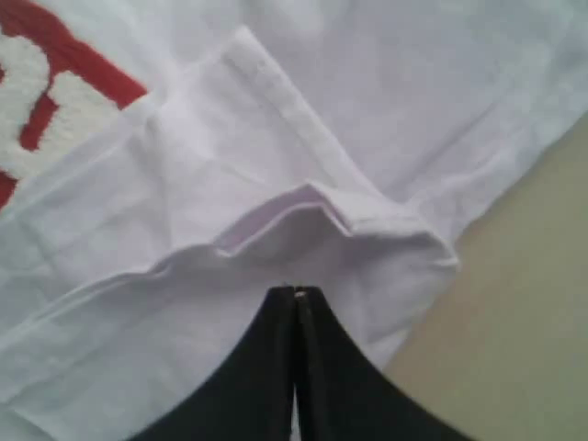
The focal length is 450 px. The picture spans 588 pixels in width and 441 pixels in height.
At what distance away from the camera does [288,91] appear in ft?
0.486

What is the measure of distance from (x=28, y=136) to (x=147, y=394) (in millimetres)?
98

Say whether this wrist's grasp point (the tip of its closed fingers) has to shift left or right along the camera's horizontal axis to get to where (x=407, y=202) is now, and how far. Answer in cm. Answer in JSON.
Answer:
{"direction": "right", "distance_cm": 3.6}

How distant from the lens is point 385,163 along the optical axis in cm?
15.0

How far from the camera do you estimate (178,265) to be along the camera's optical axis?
0.493 feet

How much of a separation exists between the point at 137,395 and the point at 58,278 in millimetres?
49

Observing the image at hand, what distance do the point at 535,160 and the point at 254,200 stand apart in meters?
0.090

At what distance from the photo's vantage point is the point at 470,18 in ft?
0.478

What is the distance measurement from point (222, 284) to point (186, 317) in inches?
0.71

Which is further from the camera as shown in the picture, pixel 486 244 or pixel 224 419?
pixel 486 244

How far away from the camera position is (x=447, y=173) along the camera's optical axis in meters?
0.148

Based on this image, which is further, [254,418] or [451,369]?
[451,369]

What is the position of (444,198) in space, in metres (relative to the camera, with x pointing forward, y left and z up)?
(0.145, -0.049, 0.000)

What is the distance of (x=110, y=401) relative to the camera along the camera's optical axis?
161 mm

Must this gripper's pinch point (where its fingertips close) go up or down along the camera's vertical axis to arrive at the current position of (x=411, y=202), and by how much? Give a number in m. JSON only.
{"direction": "up", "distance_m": 0.031}

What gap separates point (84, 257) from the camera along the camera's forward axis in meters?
0.158

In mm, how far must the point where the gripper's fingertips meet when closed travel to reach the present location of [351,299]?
32

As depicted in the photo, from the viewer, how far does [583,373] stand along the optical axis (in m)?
0.151

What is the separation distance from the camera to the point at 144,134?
15.0 cm

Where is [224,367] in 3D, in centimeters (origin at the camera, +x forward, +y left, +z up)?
(7.9, 1.2, -2.9)

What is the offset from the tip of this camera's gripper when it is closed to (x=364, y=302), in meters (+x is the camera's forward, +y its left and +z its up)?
(0.026, -0.021, -0.001)

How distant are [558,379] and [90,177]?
0.172m

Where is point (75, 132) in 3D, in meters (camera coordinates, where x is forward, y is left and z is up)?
(0.152, 0.072, 0.022)

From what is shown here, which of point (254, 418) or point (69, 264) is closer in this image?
point (254, 418)

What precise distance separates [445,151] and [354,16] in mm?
56
